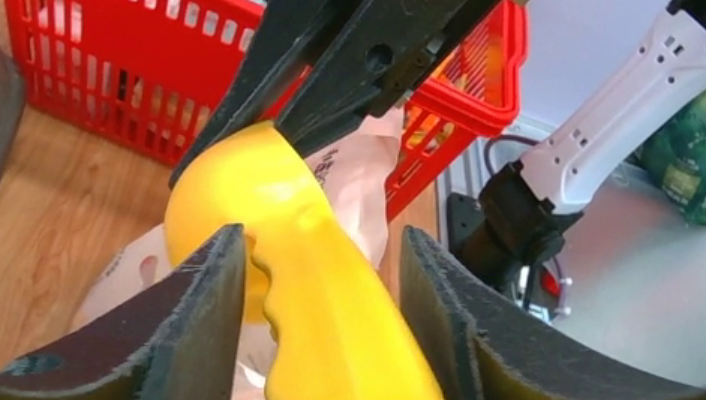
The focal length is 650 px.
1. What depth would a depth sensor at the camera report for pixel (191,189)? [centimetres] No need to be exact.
18 cm
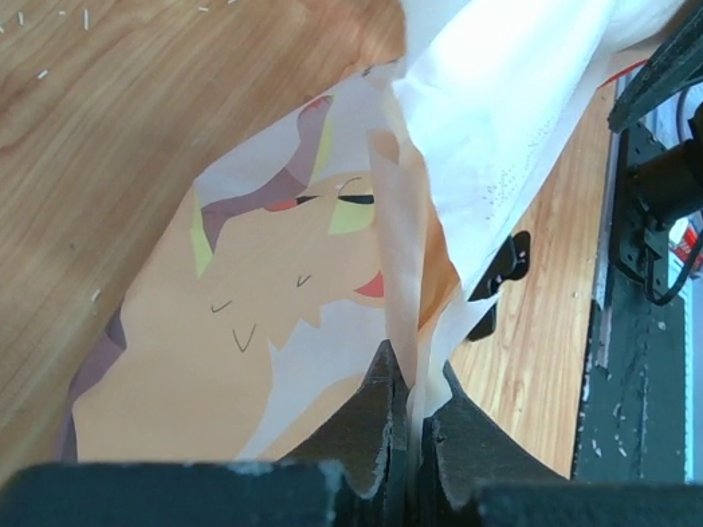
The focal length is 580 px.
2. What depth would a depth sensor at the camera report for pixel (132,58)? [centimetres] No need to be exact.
31 cm
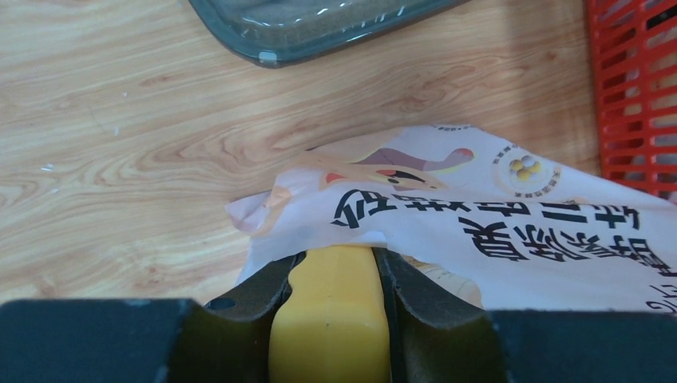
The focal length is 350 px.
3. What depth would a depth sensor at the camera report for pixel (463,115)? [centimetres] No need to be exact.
33 cm
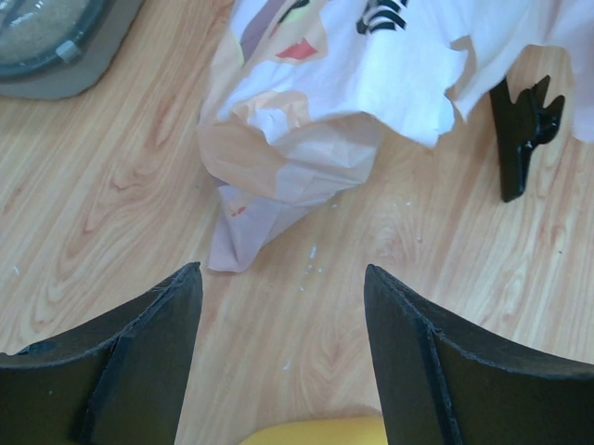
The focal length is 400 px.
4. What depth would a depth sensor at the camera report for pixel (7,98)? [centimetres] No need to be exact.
33 cm
